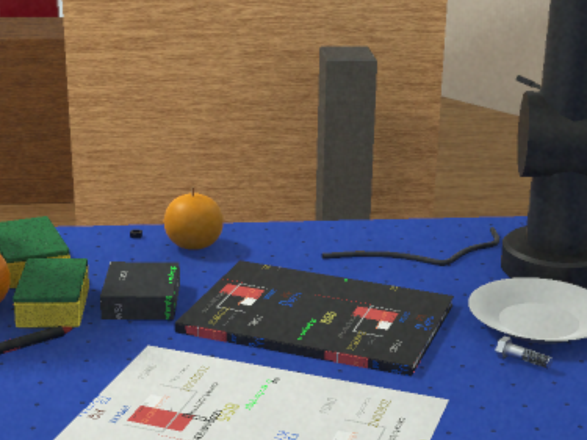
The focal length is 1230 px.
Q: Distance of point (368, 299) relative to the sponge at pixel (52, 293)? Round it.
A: I'd say 1 ft.
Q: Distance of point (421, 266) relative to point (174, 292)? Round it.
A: I'd say 1 ft.
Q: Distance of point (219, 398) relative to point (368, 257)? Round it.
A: I'd say 1 ft.
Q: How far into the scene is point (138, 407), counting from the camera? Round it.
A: It's 4 ft away.
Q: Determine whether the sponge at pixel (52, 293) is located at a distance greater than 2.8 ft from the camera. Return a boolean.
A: True
